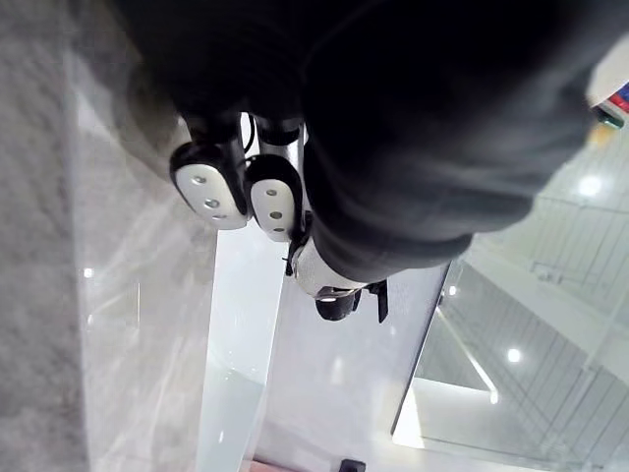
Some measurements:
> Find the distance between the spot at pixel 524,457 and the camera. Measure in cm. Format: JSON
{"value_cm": 84.7}
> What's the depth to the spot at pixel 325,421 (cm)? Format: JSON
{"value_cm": 71.1}
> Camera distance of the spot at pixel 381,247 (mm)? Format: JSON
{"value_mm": 78}
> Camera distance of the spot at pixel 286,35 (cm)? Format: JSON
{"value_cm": 5.9}
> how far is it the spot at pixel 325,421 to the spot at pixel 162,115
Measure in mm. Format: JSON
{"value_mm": 776}
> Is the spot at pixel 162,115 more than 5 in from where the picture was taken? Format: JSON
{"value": false}
